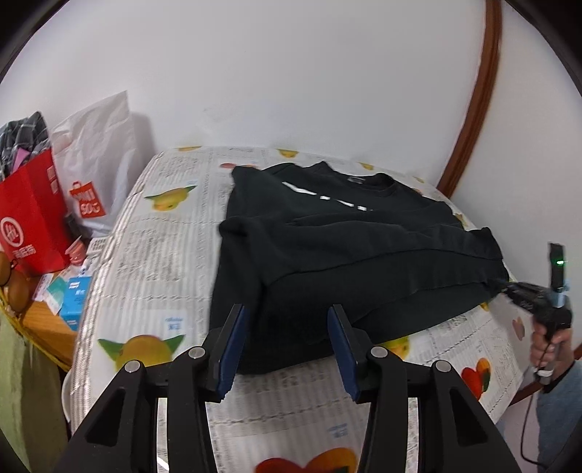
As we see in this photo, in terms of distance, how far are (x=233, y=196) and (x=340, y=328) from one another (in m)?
0.257

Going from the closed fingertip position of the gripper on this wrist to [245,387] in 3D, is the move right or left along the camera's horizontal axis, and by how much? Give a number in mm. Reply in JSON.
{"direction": "left", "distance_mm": 35}

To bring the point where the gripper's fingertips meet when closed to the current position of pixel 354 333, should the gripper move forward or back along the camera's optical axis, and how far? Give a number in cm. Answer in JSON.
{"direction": "back", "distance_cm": 4.3}

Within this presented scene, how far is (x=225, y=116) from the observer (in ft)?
1.437

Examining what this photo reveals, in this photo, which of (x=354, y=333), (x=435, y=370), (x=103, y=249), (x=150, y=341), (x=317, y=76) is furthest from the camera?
(x=317, y=76)

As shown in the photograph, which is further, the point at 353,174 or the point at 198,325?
the point at 353,174

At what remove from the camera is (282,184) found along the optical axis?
338mm

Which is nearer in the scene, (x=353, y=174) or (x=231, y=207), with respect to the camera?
(x=231, y=207)

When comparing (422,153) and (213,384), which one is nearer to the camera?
(213,384)

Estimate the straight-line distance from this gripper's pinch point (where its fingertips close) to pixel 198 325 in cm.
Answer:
9.9

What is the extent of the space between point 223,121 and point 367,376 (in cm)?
54.2

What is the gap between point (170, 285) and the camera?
0.199 metres

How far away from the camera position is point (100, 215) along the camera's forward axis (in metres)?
0.357

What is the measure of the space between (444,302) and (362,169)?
44.9 cm

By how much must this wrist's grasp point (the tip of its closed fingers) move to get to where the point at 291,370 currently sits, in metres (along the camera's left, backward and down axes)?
(-0.001, -0.035, 0.065)

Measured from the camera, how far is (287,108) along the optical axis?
0.457 m

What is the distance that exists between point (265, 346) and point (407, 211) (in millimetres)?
362

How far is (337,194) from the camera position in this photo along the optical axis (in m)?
0.381

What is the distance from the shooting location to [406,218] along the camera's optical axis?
13.97 inches

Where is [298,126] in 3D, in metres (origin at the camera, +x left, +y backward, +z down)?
(-0.021, -0.496, -0.306)

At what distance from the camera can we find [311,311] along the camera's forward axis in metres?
0.165

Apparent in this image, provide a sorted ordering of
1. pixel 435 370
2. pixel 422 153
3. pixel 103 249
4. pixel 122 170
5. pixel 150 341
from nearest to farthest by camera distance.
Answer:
pixel 435 370 → pixel 150 341 → pixel 103 249 → pixel 122 170 → pixel 422 153

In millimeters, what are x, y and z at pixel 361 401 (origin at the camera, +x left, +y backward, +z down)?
(-25, -63, 53)

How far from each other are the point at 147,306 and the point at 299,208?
0.703 feet

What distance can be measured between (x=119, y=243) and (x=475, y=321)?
0.492 meters

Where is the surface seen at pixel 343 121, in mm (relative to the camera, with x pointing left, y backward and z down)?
(-140, -507, -338)

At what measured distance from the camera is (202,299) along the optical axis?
0.198 meters
